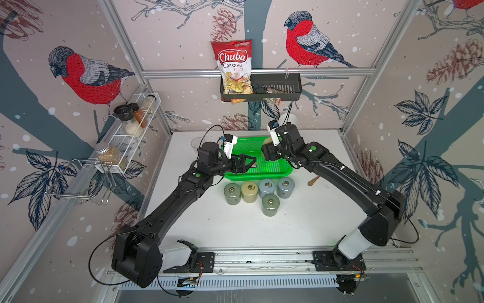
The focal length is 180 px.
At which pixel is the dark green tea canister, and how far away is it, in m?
(232, 191), 0.848 m
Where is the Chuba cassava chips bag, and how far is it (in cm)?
(237, 79), 87.5 cm
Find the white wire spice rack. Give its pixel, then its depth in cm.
(147, 104), 85.4 cm
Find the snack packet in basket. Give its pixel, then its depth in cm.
(269, 90), 92.5 cm
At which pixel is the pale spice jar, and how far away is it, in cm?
(148, 105), 85.1 cm
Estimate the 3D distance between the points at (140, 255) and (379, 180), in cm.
107.4
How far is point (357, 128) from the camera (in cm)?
116.0
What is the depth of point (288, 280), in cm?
70.9
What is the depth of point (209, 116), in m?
1.20
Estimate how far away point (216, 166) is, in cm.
64.7
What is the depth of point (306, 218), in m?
0.86
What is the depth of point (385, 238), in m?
0.43
